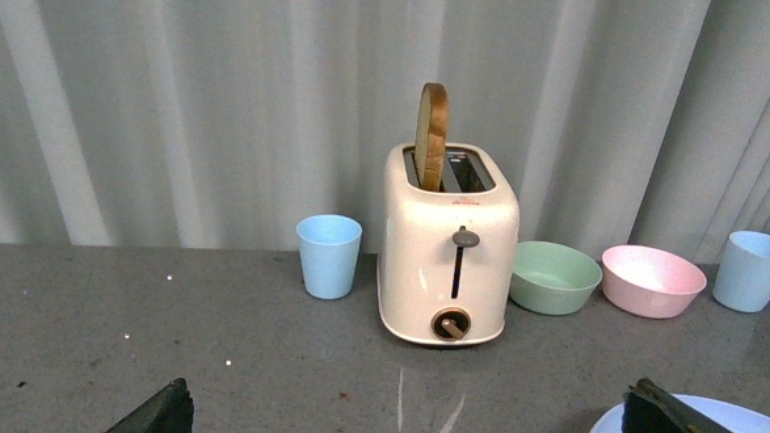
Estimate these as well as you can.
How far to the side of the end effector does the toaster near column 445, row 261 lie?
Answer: 2.9 in right
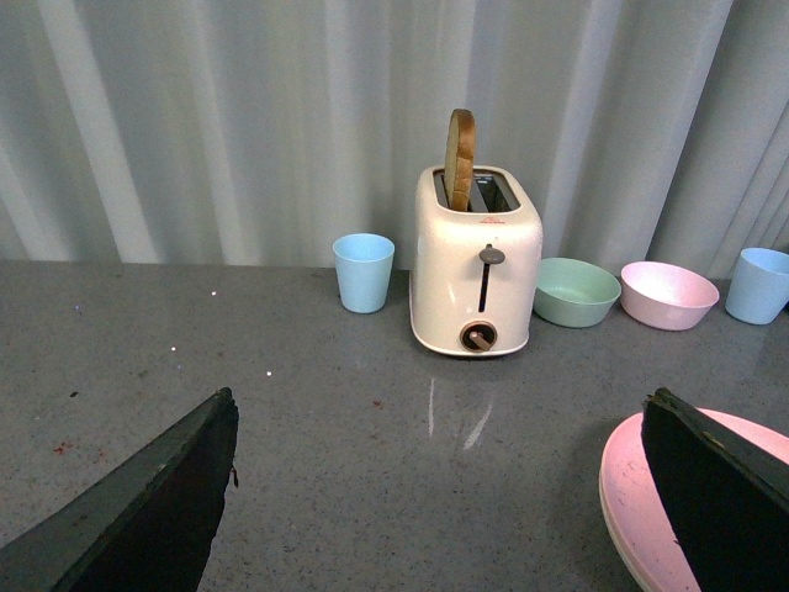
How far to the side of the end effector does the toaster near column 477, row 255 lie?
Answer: 2.9 in right
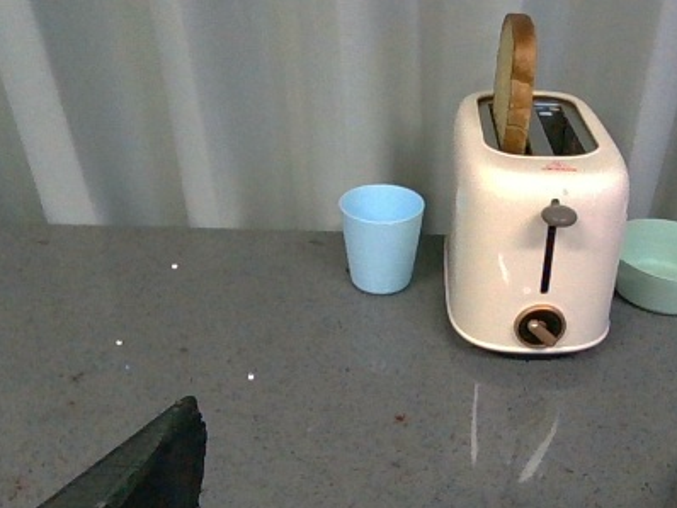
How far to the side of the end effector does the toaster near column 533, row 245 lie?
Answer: 2.9 in right
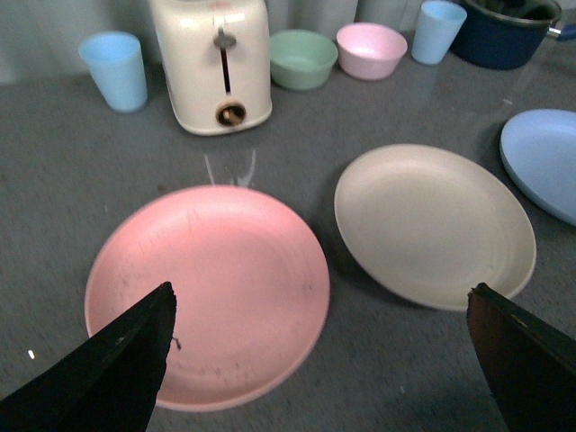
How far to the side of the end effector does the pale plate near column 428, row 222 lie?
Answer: 6.1 in right
